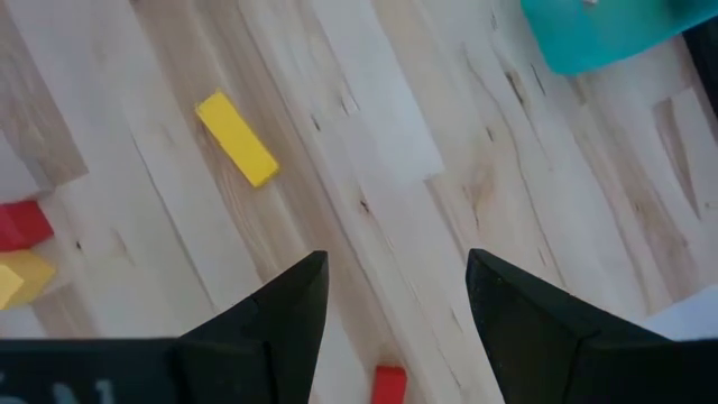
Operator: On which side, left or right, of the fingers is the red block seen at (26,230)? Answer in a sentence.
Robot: To grasp the red block seen at (26,230), the jaws have to slide left.
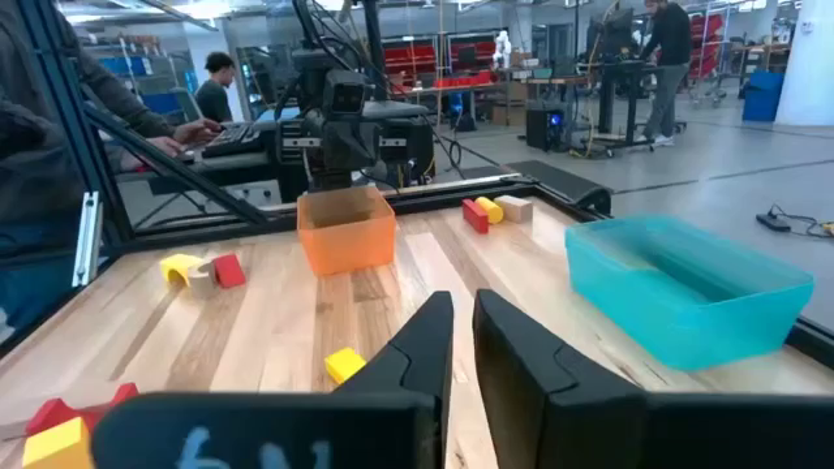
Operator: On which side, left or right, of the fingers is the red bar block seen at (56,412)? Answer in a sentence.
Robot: To grasp the red bar block seen at (56,412), the jaws have to slide left.
